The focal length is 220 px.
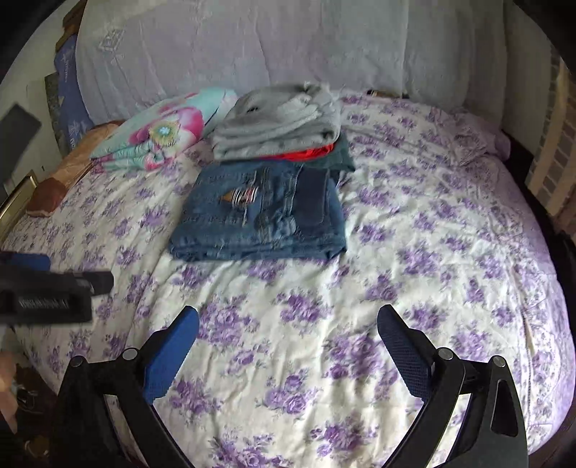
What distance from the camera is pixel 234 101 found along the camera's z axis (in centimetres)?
68.1

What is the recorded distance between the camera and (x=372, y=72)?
1.656 feet

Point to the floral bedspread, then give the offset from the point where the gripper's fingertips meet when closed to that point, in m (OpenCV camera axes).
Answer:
(413, 270), offset (0.178, 0.000, 0.154)

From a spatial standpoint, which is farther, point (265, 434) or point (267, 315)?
point (267, 315)

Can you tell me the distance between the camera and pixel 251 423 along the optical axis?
0.531 feet

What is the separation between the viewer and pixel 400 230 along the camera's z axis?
337 millimetres

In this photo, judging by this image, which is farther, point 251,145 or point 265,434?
point 251,145

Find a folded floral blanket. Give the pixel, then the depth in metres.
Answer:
[162,130], 0.446 metres

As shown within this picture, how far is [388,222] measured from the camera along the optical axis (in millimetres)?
349

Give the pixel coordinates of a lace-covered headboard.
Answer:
(251, 43)

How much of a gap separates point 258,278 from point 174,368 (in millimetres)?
205

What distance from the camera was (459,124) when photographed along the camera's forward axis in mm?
482

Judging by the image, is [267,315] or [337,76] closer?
[267,315]

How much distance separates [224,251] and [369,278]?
19.9 centimetres

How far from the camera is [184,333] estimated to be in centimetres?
9.5

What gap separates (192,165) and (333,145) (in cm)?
34.9

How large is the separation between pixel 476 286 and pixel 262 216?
34.5 cm

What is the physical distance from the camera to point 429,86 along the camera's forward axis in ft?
1.551

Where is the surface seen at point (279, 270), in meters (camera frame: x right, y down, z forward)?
(-0.013, 0.033, 0.290)

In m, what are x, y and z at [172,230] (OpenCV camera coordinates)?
(-0.202, -0.025, 0.347)
